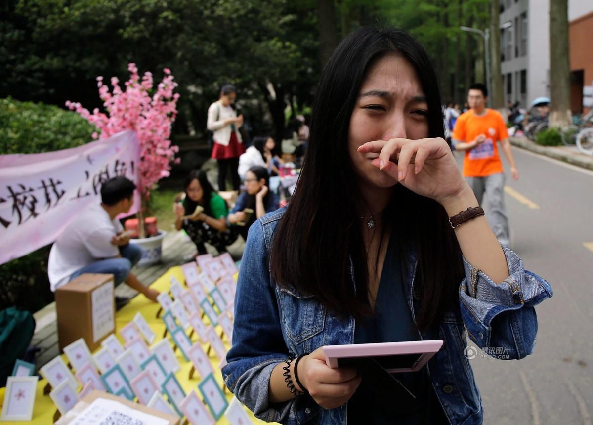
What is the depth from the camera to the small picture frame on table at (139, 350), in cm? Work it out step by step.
Edge pixels: (131, 339), (147, 359)
Actual size across the line of sight ≈ 16.2 cm
Apparent size = √((147 - 131)² + (359 - 339)²) = 26 px
Focal length ≈ 560 px
Depth = focal length · actual size / apparent size = 560 · 16.2 / 26 = 348.9 cm
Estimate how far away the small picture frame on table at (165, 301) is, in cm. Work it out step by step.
Edge pixels: (160, 292), (169, 308)
Actual size across the line of sight ≈ 14.7 cm
Apparent size = √((169 - 160)² + (308 - 292)²) = 18 px
Depth = focal length · actual size / apparent size = 560 · 14.7 / 18 = 457.3 cm
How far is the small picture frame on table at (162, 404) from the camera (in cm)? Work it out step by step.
Edge pixels: (147, 404), (177, 414)
Actual size across the line of sight ≈ 15.6 cm
Apparent size = √((177 - 147)² + (414 - 404)²) = 32 px
Depth = focal length · actual size / apparent size = 560 · 15.6 / 32 = 273.0 cm
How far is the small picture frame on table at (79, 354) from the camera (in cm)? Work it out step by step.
Edge pixels: (72, 342), (85, 365)
Actual size across the line of sight ≈ 15.9 cm
Apparent size = √((85 - 72)² + (365 - 342)²) = 26 px
Depth = focal length · actual size / apparent size = 560 · 15.9 / 26 = 342.5 cm
